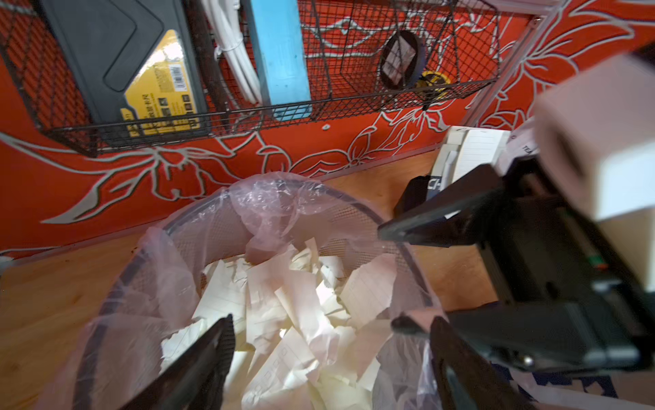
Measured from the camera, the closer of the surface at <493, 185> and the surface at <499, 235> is the surface at <493, 185>.
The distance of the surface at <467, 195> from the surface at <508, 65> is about 78.3 centimetres.
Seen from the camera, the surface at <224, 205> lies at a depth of 21.1 centimetres.
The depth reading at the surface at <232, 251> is 25.1 centimetres.
